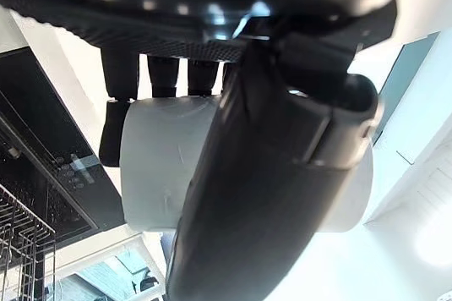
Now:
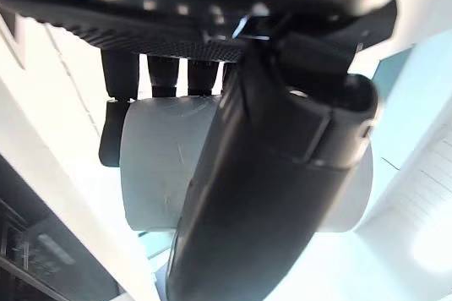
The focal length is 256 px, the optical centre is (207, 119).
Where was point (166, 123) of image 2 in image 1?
moved
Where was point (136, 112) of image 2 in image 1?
on the gripper
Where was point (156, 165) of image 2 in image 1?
moved
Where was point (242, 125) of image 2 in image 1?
on the gripper
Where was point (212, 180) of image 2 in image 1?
on the gripper
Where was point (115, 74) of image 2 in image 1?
on the gripper
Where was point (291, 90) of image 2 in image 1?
on the gripper
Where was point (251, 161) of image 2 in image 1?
on the gripper
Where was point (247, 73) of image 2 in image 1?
on the gripper
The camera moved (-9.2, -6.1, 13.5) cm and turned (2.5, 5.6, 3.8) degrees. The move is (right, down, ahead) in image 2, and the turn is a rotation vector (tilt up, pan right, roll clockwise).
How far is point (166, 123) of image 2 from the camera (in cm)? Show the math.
Match in image 1: it moved, so can't triangulate
Depth by eye ≈ 11.6 cm
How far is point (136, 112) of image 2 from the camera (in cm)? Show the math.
Match in image 1: it moves with the camera, so can't triangulate
Depth by eye ≈ 12.1 cm
